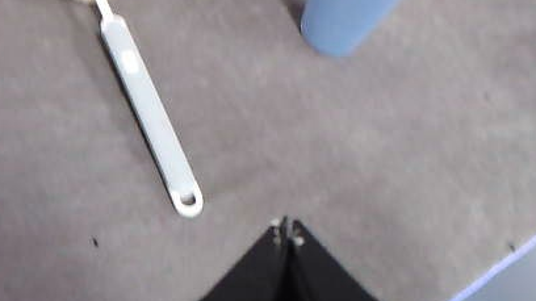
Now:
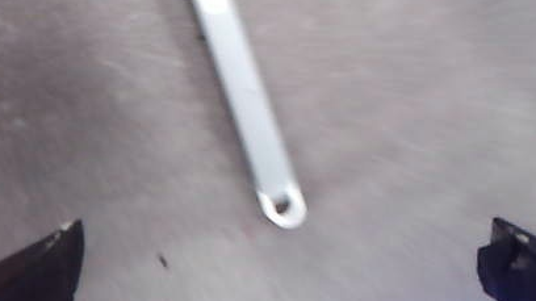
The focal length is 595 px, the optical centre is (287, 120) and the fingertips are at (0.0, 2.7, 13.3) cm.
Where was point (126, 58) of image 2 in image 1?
[64, 106]
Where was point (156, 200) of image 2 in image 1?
[89, 201]
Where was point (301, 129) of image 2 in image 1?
[200, 152]
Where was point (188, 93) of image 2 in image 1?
[113, 128]
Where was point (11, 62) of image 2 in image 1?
out of view
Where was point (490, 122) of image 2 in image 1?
[341, 144]
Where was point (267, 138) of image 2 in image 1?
[175, 154]
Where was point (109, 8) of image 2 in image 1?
[50, 73]
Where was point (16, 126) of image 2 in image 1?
out of view
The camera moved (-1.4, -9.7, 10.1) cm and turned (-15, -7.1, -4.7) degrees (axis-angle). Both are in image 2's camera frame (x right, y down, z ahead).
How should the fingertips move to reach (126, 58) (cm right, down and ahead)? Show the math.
Match in image 1: (64, 106)
Lens distortion: small
Corrected for the turn = (64, 106) rotated by (15, 7.1, 4.7) degrees = (145, -67)
Parallax in y = -67 - 58 = -125 px
Pixels from centre = -67 - 120 = -187 px
Depth = (focal length * move down - pixels from centre * move ahead) / parallax = (595 * (-9.7) - (-187) * 10.1) / (-125) = (-5771.5 - (-1888.7)) / (-125) = -3882.8 / (-125) = 31.1 cm
Right of the camera = (x - centre x) * depth / focal length = (126 - 287) * 31.1 / 595 = -8.4 cm
Down from the camera = (y - centre y) * depth / focal length = (58 - 120) * 31.1 / 595 = -3.2 cm
From the fingertips = (right, down, depth) - fingertips = (-8.4, -3.2, 31.1) - (0.0, 2.7, 13.3) = (-8.4, -5.9, 17.8) cm
Between the fingers? no
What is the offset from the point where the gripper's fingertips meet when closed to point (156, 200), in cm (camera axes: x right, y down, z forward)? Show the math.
Match in image 1: (89, 201)
Lens distortion: small
Corrected for the turn = (89, 201) rotated by (15, 7.1, 4.7) degrees = (169, 31)
Parallax in y = 31 - 200 = -169 px
Pixels from centre = 31 - 120 = -89 px
Depth = (focal length * move down - pixels from centre * move ahead) / parallax = (595 * (-9.7) - (-89) * 10.1) / (-169) = (-5771.5 - (-898.9)) / (-169) = -4872.6 / (-169) = 28.8 cm
Right of the camera = (x - centre x) * depth / focal length = (156 - 287) * 28.8 / 595 = -6.3 cm
Down from the camera = (y - centre y) * depth / focal length = (200 - 120) * 28.8 / 595 = 3.9 cm
From the fingertips = (right, down, depth) - fingertips = (-6.3, 3.9, 28.8) - (0.0, 2.7, 13.3) = (-6.3, 1.2, 15.5) cm
Between the fingers? no
